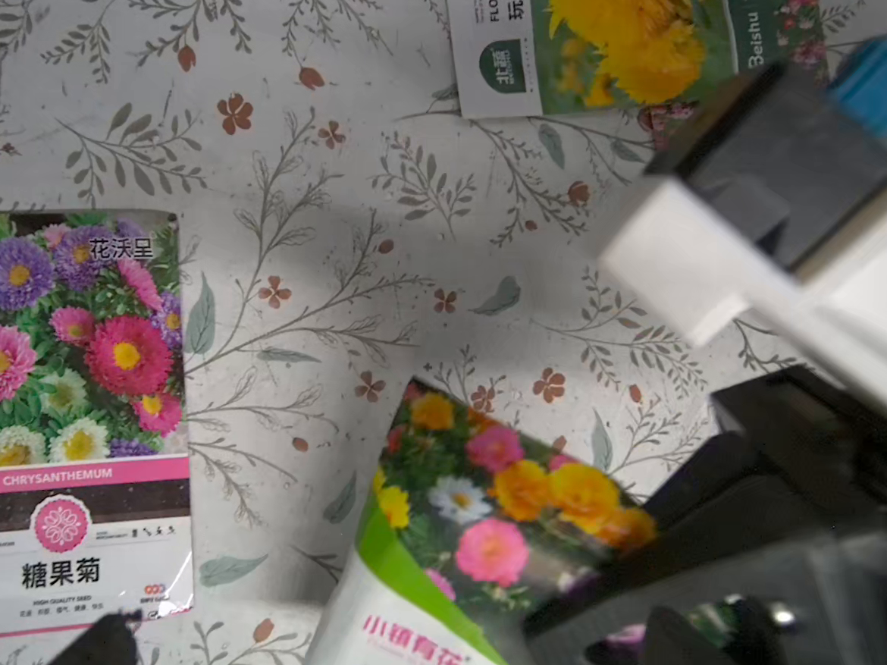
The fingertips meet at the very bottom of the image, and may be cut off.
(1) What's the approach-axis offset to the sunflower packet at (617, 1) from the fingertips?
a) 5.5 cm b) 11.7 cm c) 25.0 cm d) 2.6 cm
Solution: c
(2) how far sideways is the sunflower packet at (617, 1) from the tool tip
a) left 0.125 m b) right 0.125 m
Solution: b
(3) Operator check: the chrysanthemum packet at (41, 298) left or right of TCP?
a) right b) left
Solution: b
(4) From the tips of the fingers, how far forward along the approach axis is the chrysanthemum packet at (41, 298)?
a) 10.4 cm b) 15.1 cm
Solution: b
